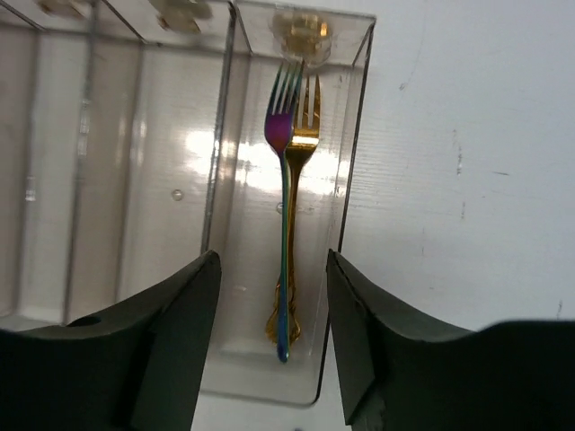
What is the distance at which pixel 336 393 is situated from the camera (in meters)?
0.269

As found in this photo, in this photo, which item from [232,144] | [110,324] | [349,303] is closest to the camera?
[110,324]

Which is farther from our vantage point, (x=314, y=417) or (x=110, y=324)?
(x=314, y=417)

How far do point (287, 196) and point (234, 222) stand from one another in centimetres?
4.6

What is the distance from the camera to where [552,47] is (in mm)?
251

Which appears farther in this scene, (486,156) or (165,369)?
(486,156)

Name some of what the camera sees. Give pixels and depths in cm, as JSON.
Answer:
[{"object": "purple fork", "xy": [286, 224], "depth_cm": 25.2}, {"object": "gold fork", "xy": [303, 162], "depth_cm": 24.3}]

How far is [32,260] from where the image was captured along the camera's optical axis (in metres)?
0.269

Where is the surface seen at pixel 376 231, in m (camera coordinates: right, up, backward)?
(0.066, -0.008, -0.261)

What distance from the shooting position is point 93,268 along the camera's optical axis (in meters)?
0.268

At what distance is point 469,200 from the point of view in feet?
0.847

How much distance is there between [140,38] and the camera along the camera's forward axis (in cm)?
25.2

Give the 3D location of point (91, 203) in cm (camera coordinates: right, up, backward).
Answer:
(-13.5, 1.2, -24.0)

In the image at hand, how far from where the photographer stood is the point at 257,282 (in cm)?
26.5

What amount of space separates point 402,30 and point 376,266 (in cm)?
17.3

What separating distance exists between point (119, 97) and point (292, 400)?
26.1 centimetres

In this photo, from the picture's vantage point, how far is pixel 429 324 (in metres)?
0.075

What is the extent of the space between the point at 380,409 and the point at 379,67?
24.2 cm
